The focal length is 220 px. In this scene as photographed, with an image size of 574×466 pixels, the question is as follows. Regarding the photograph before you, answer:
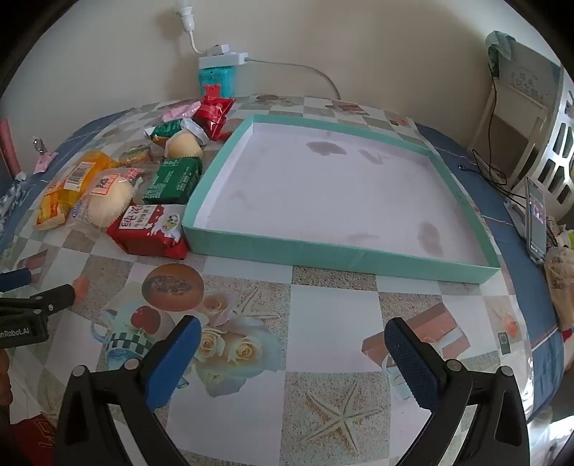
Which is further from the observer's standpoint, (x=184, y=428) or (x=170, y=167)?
(x=170, y=167)

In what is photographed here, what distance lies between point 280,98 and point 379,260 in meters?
0.483

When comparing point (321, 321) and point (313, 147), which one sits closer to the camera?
point (321, 321)

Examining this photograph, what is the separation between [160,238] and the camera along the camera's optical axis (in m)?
0.141

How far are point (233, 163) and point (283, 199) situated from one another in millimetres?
84

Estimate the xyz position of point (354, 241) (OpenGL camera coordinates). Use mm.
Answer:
(56, 9, -186)

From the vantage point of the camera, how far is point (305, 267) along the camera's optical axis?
0.549ft

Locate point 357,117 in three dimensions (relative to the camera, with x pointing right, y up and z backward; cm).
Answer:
(14.7, 30.0, -40.5)

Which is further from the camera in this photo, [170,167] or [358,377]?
[170,167]

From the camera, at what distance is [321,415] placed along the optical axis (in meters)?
0.102

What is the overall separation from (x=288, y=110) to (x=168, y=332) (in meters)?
0.440

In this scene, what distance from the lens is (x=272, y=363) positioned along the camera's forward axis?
121 millimetres

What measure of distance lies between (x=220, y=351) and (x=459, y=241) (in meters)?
0.262

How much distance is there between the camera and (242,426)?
0.309 ft

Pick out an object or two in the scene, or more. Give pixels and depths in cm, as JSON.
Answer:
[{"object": "shallow teal tray", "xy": [341, 256], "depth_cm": 15.5}, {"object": "glossy checkered tablecloth", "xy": [323, 298], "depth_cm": 15.3}]

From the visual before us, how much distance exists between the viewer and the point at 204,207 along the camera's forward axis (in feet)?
0.601

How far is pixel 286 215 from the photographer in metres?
0.196

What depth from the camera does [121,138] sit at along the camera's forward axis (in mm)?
304
